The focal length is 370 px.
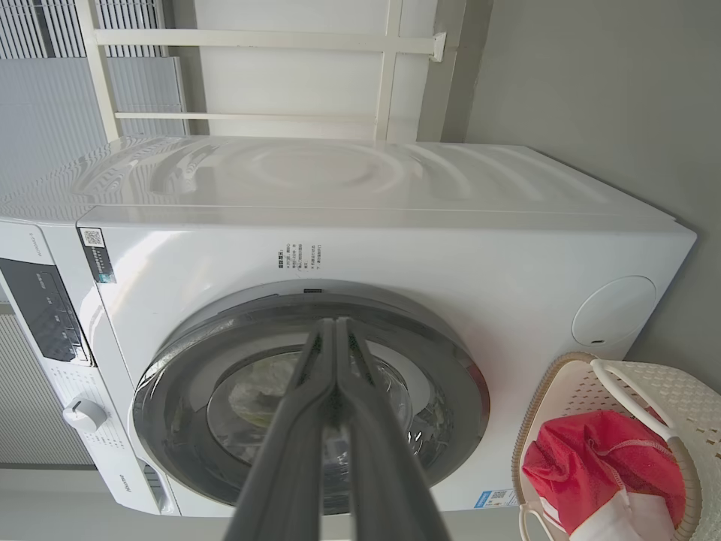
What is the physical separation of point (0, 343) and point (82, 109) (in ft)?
3.162

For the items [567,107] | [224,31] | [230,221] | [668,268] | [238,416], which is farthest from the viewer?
[224,31]

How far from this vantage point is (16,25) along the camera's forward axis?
30.29 inches

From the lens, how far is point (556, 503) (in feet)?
1.400

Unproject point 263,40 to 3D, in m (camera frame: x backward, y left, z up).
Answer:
(-0.876, 0.237, 0.566)

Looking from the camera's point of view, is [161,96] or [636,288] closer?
[636,288]

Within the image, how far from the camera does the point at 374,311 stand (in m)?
0.370

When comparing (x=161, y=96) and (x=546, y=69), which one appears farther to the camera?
(x=161, y=96)

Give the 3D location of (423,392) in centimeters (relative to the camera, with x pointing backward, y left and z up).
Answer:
(-47.1, -7.9, -15.3)

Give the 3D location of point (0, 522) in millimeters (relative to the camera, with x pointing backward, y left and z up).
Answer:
(-1333, 1511, -1070)

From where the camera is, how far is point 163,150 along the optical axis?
0.560 m

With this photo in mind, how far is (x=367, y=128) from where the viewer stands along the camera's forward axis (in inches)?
40.93

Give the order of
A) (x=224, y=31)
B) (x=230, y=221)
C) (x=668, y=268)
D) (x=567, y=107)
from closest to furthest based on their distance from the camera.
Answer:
(x=230, y=221) < (x=668, y=268) < (x=567, y=107) < (x=224, y=31)

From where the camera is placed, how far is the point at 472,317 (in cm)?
42.9

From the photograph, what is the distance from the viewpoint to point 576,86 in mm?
594

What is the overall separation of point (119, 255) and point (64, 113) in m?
0.853

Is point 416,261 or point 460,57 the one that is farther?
point 460,57

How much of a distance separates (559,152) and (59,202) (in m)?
0.718

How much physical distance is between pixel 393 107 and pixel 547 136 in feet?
1.589

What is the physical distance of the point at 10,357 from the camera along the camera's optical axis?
1.228 meters

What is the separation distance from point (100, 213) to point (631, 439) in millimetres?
608

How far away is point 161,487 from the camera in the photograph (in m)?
0.576

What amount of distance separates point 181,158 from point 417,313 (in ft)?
1.365
